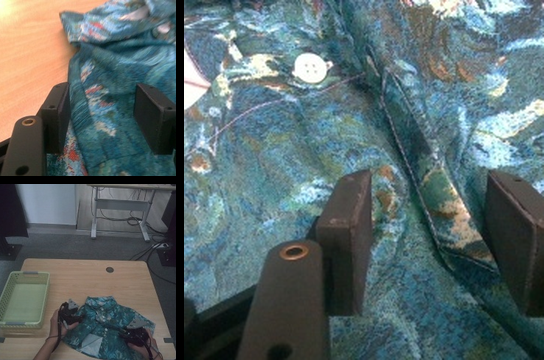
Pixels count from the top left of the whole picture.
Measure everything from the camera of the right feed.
depth of pixel (440, 340)
Use cm. Format: JSON -> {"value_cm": 8.3}
Could you work out the distance between pixel (277, 164) and the shirt at (534, 96) in cm? Format: JSON -> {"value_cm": 9.6}
Let me know the depth of the shirt at (534, 96). Use cm. Format: JSON -> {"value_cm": 10.9}
In terms of depth, which comes first from the camera: pixel (526, 86) or the white button at (310, 68)? Format: JSON -> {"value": "pixel (526, 86)"}
How far does pixel (477, 345) lie from the point of view of this shot in cm? Format: JSON -> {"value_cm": 8.2}
Compare the depth of pixel (277, 164) and pixel (482, 178); which is closer to the camera? Format: JSON -> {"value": "pixel (482, 178)"}
What's the camera's distance to pixel (339, 128) in cm? Format: JSON -> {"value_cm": 12.8}
